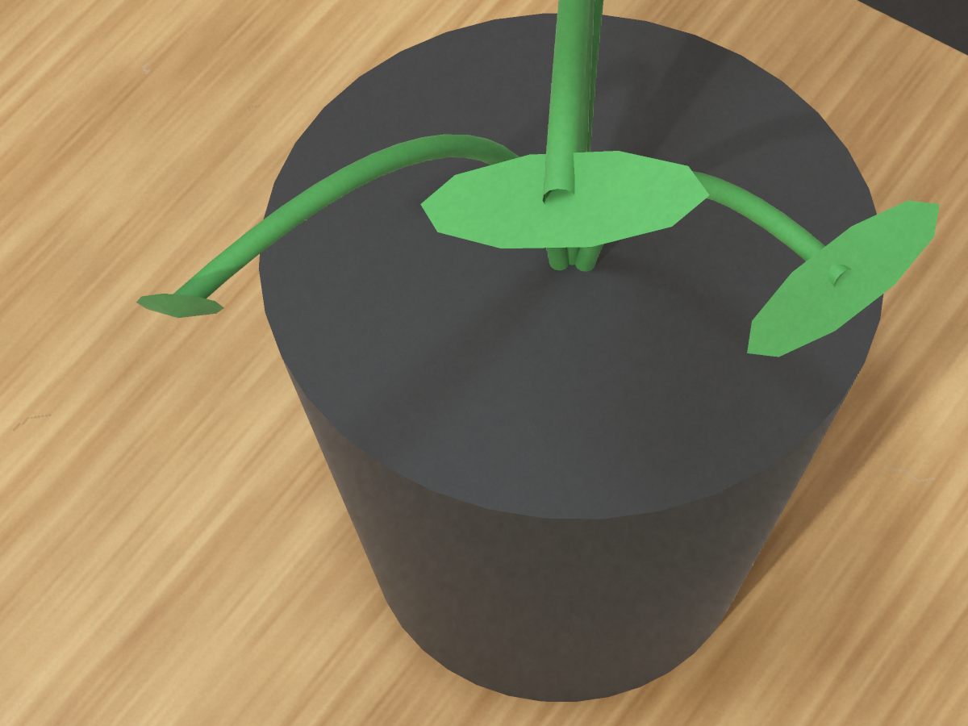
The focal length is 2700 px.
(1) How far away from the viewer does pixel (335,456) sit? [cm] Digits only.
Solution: 52.5
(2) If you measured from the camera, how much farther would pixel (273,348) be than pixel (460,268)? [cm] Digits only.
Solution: 12.2
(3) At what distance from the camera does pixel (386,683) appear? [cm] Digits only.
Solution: 59.7
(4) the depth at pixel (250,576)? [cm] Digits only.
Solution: 61.2
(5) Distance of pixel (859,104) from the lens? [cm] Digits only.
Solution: 68.9
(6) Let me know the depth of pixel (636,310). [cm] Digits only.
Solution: 51.9
